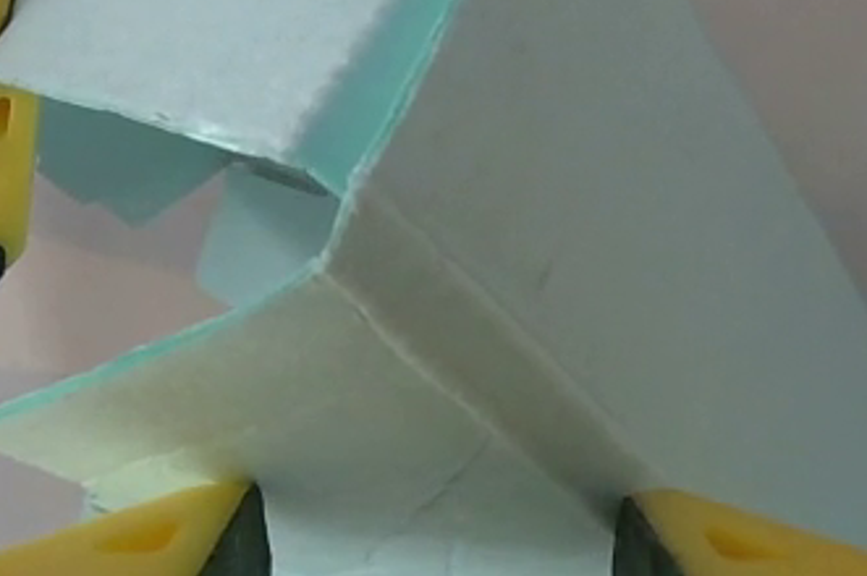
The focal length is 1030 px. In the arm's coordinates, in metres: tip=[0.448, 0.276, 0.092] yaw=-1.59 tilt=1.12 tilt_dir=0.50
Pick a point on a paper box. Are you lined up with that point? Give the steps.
Paper box: pixel (533, 284)
Where the gripper would land if lowered vertically: (441, 535)
Offset right in the image ≈ 0.020 m
Offset up in the image ≈ 0.017 m
Image right, in the arm's axes = (cos(yaw), sin(yaw)) = (cos(-1.59), sin(-1.59)) = (-0.019, -1.000)
Image up, in the arm's axes = (-sin(yaw), cos(yaw)) = (1.000, -0.019)
Move = offset right × image right + offset up × image up = 0.020 × (-0.019, -1.000) + 0.017 × (1.000, -0.019) = (0.017, -0.020) m
Target = tip + move = (0.448, 0.276) + (0.017, -0.020) = (0.465, 0.256) m
Length of the move = √(0.017² + (-0.020)²) = 0.026 m
Lined up (within 0.02 m)? 0.026 ≥ 0.02, so no
